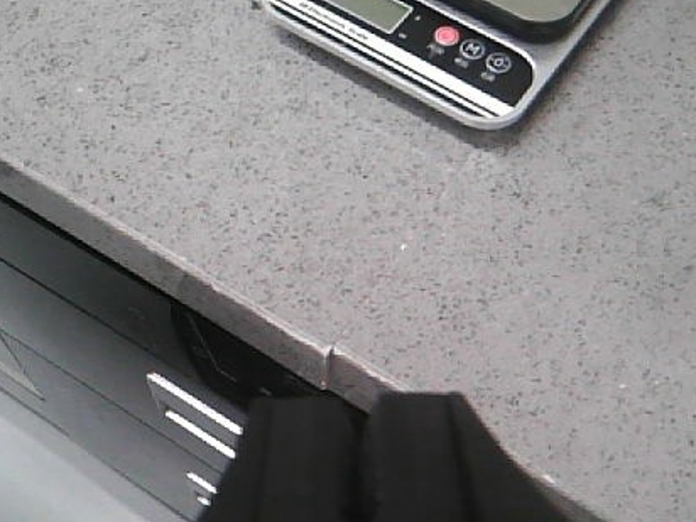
Prompt: Work out whether the surface at (x=44, y=475) or the surface at (x=429, y=397) is the more distant one.
Response: the surface at (x=44, y=475)

Prompt: Estimate the real-world distance between the surface at (x=44, y=475) and the surface at (x=429, y=87).
Response: roughly 94.6 centimeters

Prompt: Between the surface at (x=370, y=431) and the surface at (x=120, y=233), which is further from where the shot was taken?
Response: the surface at (x=120, y=233)

Prompt: What is the distance between the camera and the surface at (x=293, y=487)?
Response: roughly 8.7 centimeters

